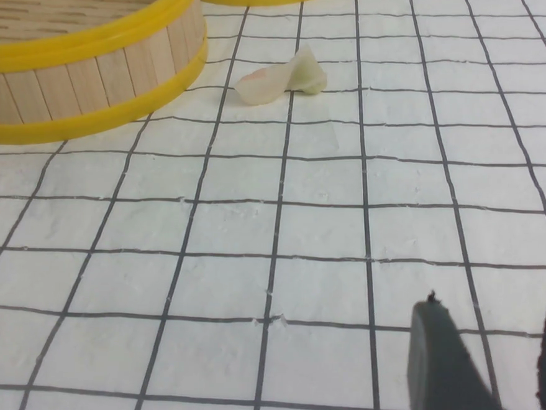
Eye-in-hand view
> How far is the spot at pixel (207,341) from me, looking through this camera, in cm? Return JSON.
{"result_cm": 25.0}
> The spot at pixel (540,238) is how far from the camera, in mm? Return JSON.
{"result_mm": 288}
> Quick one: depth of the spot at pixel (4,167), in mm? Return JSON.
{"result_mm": 348}
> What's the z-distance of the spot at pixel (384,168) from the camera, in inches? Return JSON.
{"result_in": 13.1}
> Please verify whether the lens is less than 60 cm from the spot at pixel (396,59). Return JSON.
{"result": true}
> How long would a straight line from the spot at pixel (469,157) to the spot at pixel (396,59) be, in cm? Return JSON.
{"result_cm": 12.5}
